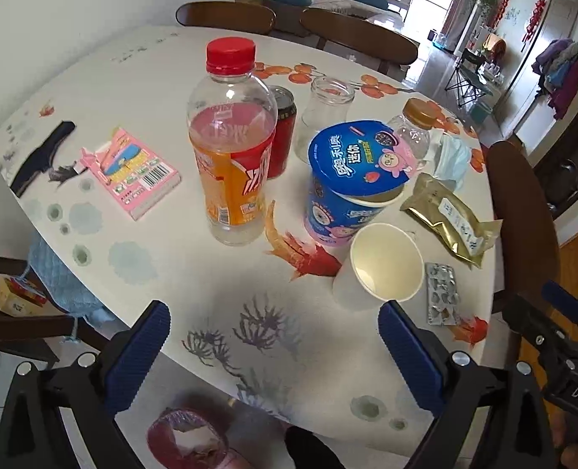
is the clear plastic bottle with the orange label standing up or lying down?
standing up
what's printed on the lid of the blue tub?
a pink cartoon character and white lettering
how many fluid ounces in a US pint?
There are 16 US fluid ounces in a US pint.
What distance separates the blue snack cup at column 351, row 183 from the camera? Round it.
Around 8 inches.
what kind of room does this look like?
a home dining area
Calculate the distance from the white paper cup at column 381, row 268 to the red can at column 283, row 130. Round it.
Around 7 inches.
please estimate depth for the blister pack at column 442, row 295
Round it.
Around 11 inches.
